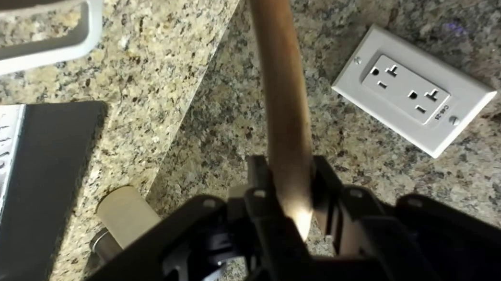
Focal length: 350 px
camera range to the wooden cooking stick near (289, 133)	151mm
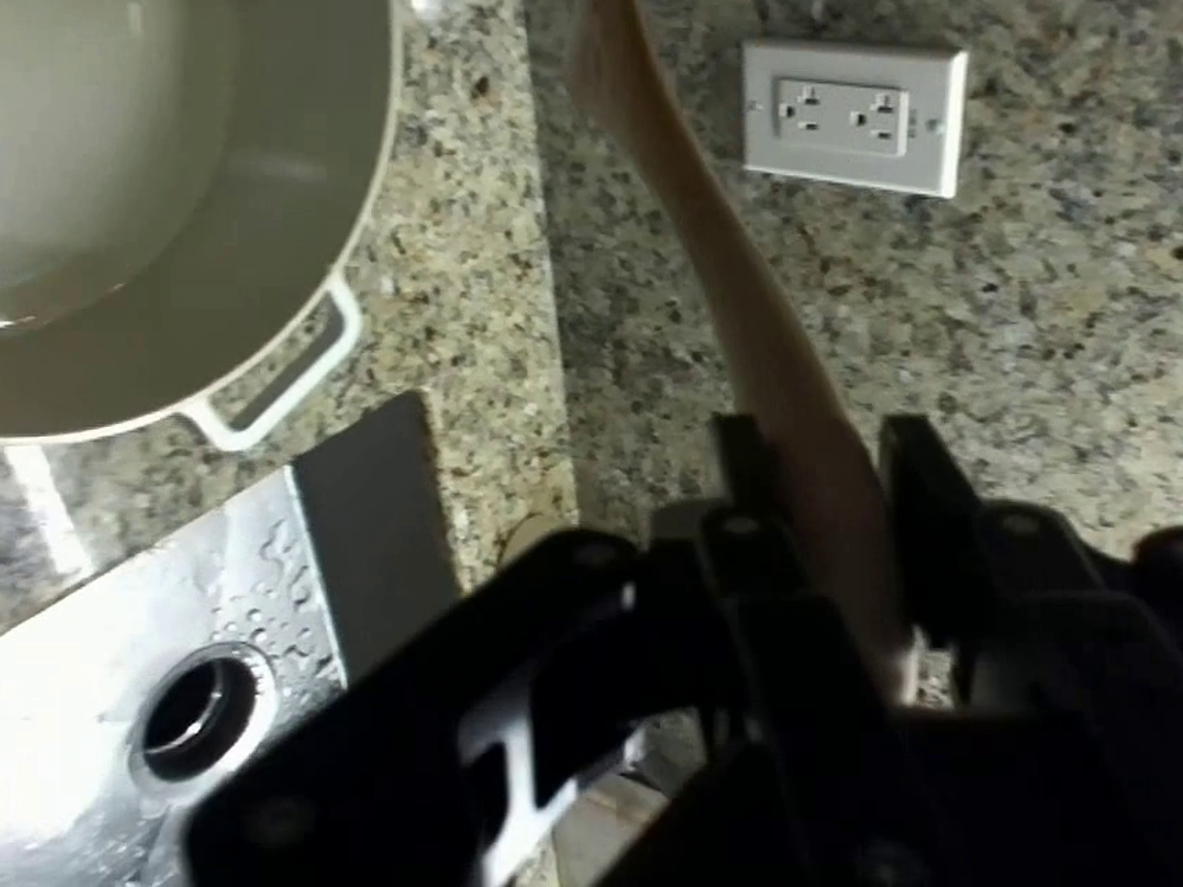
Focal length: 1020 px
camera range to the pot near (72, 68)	376mm
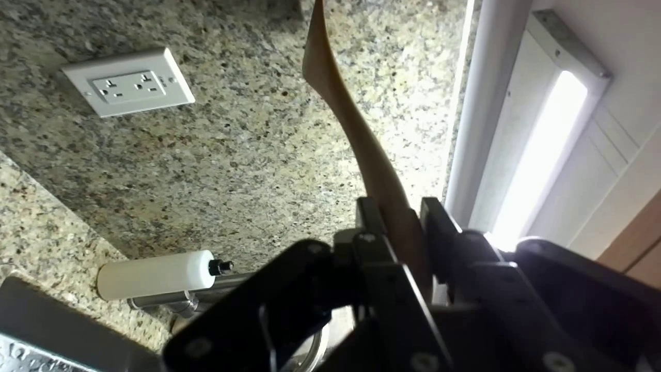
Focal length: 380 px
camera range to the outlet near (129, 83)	405mm
